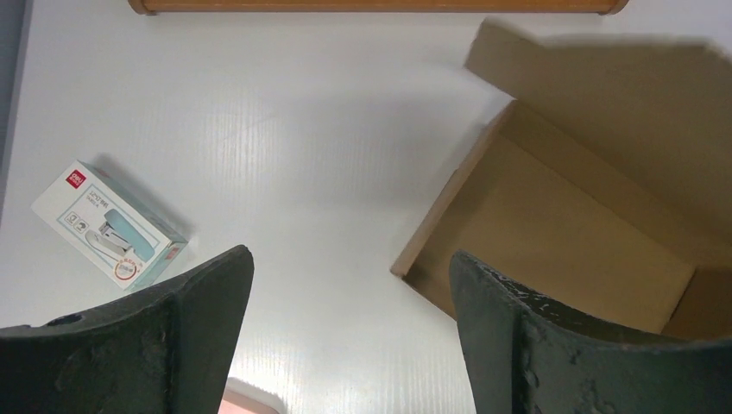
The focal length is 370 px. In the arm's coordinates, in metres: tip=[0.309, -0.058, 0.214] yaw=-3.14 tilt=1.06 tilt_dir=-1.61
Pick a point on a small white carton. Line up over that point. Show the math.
Small white carton: at (107, 228)
Where the gripper would land: (340, 263)
Error right in the image: about -0.198 m
Error up in the image: about 0.024 m
Image right, in the arm's axes = (cos(yaw), sin(yaw)) = (cos(-3.14), sin(-3.14)) = (-1.000, -0.002)
Image up, in the arm's axes = (-sin(yaw), cos(yaw)) = (0.002, -1.000)
Move = error right * image right + error up * image up = -0.198 * (-1.000, -0.002) + 0.024 * (0.002, -1.000) = (0.198, -0.024) m
Goal = tip + move = (0.309, -0.058) + (0.198, -0.024) = (0.507, -0.082) m
Length of the move = sqrt(0.198^2 + (-0.024)^2) = 0.199 m
Lined up before moving (within 0.02 m)? 0.199 >= 0.02, so no
